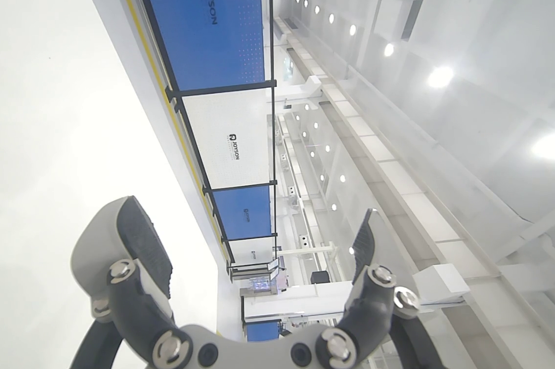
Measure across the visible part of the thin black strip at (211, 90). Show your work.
Actual span ≈ 86.1 cm
Endpoints: (172, 95), (276, 83)
Apparent span = √((276 - 172)² + (95 - 83)²) = 105 px
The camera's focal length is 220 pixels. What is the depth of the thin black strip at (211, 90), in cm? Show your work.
Depth = focal length · actual span / apparent span = 220 · 86.1 / 105 = 180.4 cm
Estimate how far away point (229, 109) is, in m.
1.827
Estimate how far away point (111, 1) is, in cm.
128.7
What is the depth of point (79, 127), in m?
0.250
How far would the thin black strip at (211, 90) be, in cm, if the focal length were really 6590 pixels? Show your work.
Depth = focal length · actual span / apparent span = 6590 · 86.1 / 105 = 5403.8 cm
